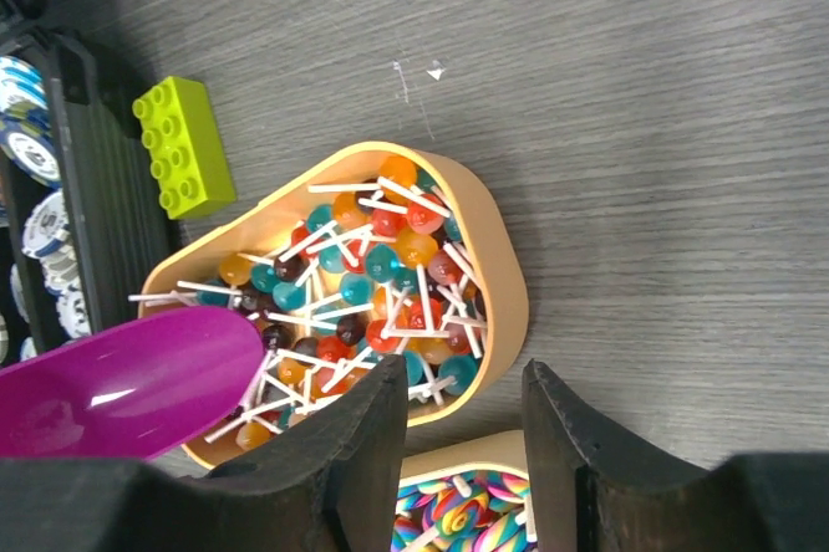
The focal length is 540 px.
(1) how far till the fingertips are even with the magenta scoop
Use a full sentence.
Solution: In the gripper's forward direction, the gap from the tips to the magenta scoop measures 0.033 meters.
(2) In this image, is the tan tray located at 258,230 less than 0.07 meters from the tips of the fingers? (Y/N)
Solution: N
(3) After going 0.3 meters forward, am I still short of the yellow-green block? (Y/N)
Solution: N
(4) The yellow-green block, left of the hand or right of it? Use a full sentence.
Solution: To bring the tool in line with the yellow-green block, nudge it left.
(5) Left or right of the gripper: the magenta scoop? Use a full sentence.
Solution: The magenta scoop is positioned to the gripper's left.
